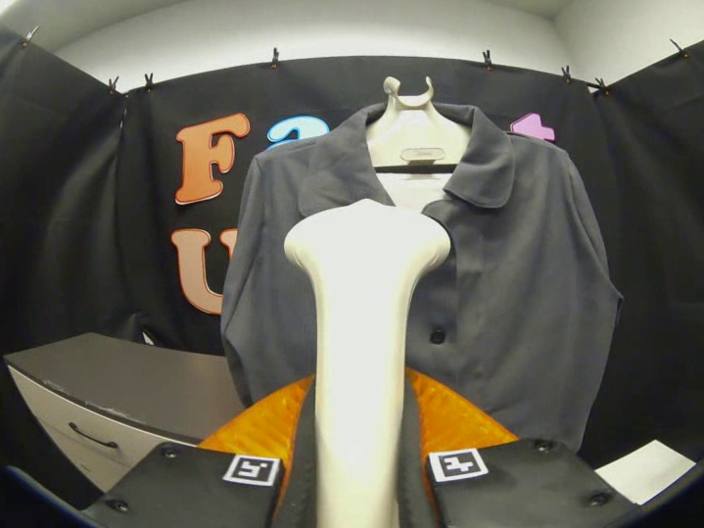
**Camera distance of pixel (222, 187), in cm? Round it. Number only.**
96

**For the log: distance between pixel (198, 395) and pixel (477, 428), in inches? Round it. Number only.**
18

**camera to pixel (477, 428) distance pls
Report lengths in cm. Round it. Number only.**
8

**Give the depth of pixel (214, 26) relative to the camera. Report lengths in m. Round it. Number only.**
0.94

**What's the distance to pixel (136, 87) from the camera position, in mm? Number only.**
932

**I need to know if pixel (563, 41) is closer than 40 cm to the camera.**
No.

